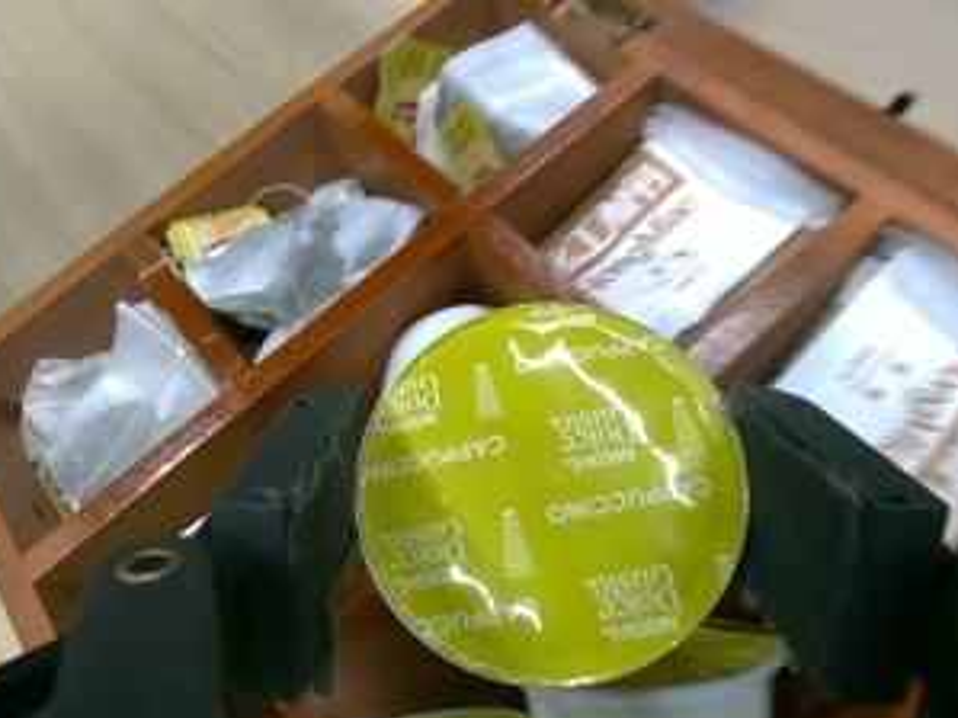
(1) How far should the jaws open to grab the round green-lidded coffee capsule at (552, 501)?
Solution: That'd be about 4.8 cm.
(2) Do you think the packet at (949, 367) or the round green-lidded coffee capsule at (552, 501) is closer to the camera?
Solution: The round green-lidded coffee capsule is closest.
